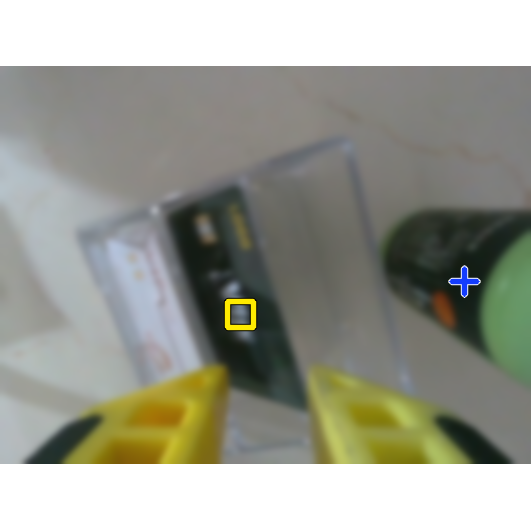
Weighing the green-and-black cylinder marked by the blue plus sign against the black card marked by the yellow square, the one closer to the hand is the black card.
